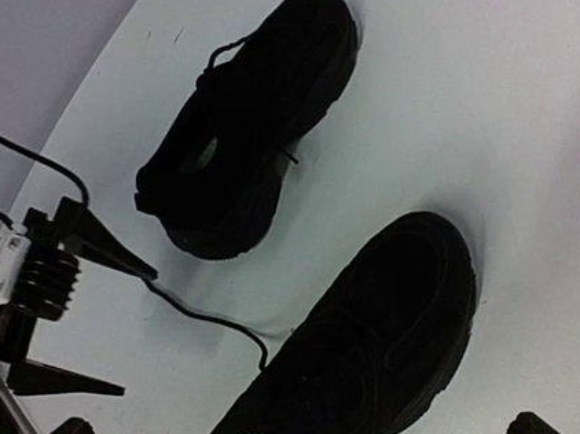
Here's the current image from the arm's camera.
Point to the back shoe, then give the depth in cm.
[250, 127], 36 cm

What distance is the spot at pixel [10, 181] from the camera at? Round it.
About 63 cm.

